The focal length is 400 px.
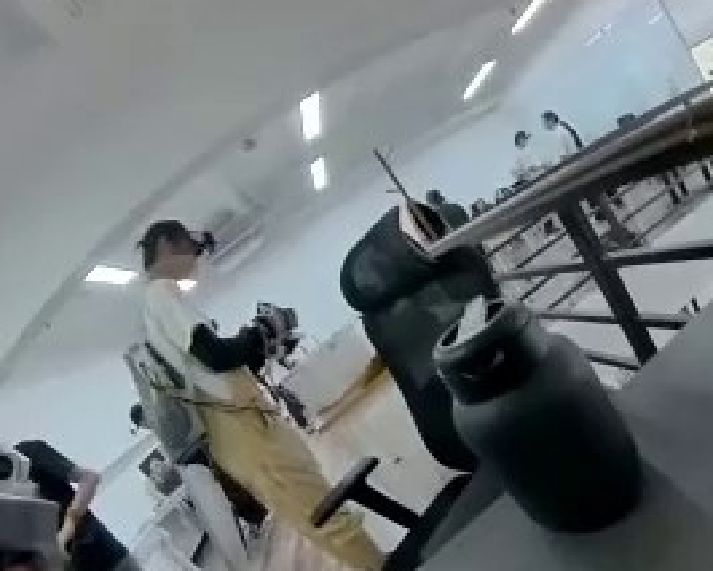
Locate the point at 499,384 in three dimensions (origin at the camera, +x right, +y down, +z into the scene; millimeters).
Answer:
(105, 72, 285)

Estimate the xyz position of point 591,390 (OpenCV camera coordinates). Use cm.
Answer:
(18.1, 7.7, 27.5)

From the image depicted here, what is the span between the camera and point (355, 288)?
1.064 meters

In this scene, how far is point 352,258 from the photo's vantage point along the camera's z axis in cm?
104.9

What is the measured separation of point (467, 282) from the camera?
32.30 inches

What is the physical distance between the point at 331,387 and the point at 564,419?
1507 millimetres

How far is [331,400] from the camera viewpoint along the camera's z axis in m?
1.691

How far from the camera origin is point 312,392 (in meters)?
1.727

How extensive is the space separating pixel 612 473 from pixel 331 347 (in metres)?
1.559

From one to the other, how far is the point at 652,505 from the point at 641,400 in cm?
16.4

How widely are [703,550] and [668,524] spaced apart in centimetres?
4.4

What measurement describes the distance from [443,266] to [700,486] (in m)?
0.670

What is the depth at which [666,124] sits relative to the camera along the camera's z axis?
18.69 inches

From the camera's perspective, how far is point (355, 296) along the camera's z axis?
1.079 metres

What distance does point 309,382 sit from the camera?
1747mm

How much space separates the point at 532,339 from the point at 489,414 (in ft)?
0.224

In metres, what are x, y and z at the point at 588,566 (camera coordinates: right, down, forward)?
(0.181, 0.233, 0.243)

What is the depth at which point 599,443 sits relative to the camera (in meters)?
0.265
